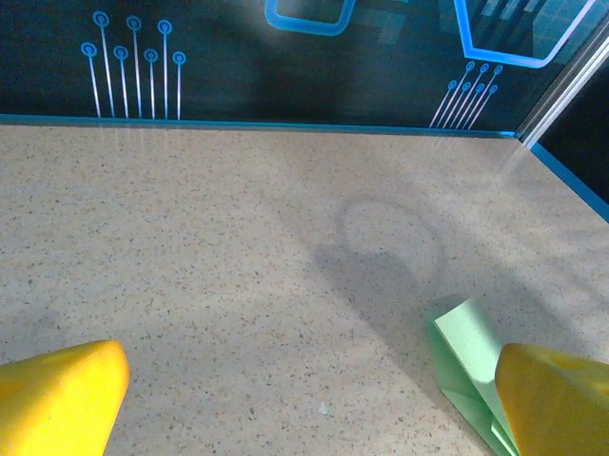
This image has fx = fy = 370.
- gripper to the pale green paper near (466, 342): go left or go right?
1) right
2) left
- 1
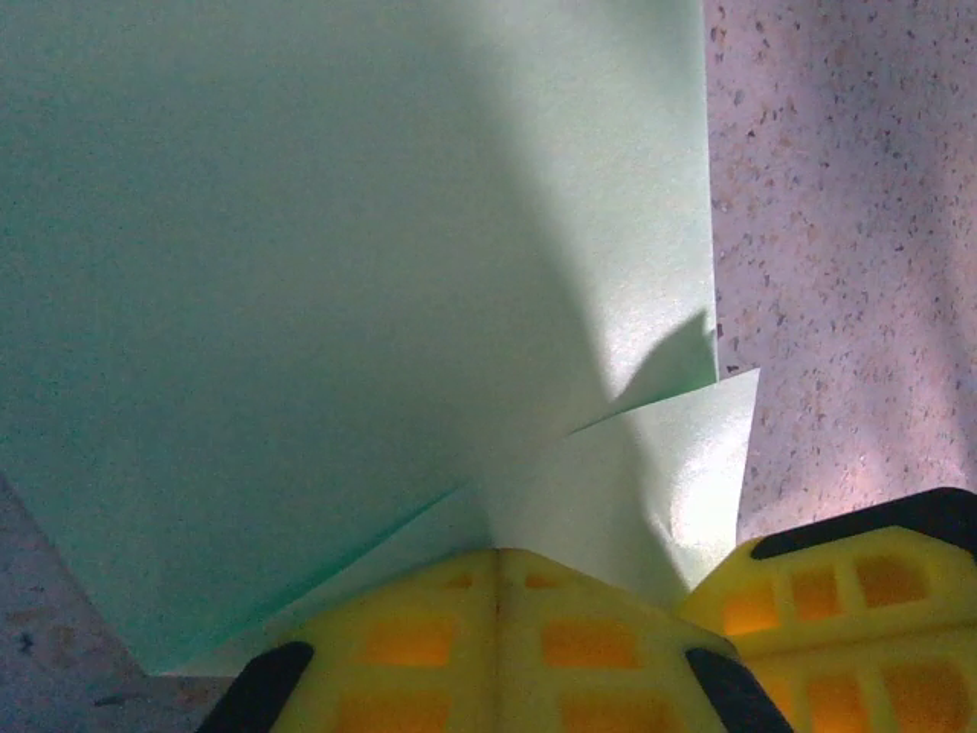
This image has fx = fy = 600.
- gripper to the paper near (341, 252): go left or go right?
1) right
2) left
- 2
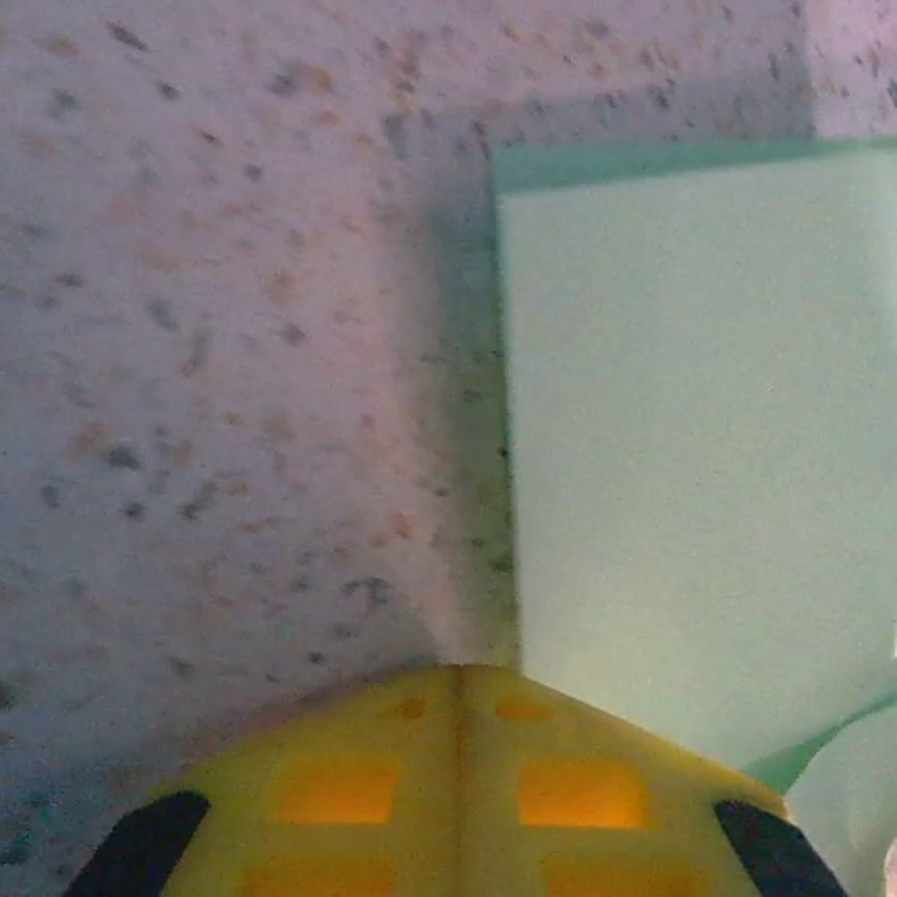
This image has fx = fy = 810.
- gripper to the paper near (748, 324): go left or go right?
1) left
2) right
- 2
